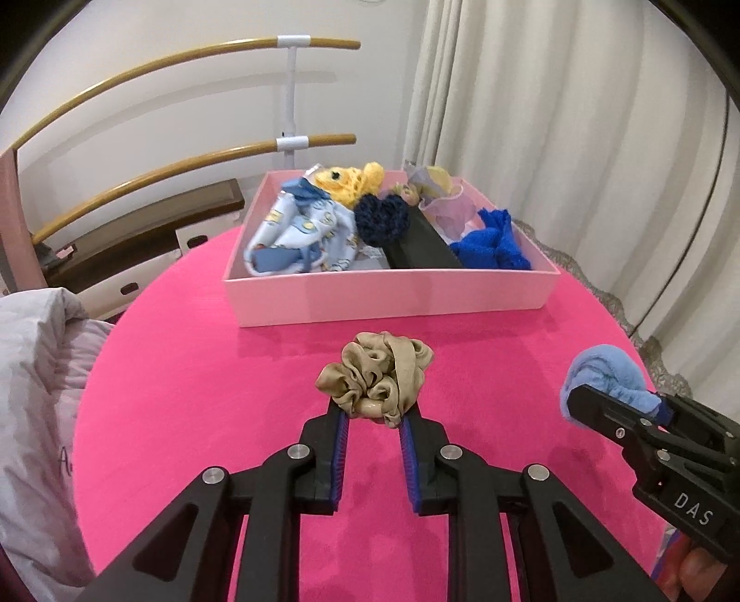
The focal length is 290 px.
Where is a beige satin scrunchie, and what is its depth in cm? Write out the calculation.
Location: (377, 378)
Edge pixels: (355, 417), (389, 333)
Span in the image = sqrt((389 - 355)^2 + (417 - 333)^2) = 91 px
Real span: about 3.5 cm
Distance = focal length * real span / span in the image = 290 * 3.5 / 91 = 11.2 cm
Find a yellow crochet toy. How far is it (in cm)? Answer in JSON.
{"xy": [349, 181], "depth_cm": 30.2}
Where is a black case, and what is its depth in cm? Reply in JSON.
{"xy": [419, 248], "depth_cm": 26.8}
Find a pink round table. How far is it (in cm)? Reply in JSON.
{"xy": [185, 371], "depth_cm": 19.2}
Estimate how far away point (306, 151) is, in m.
1.34
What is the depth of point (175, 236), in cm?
99.7
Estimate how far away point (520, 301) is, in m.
0.26
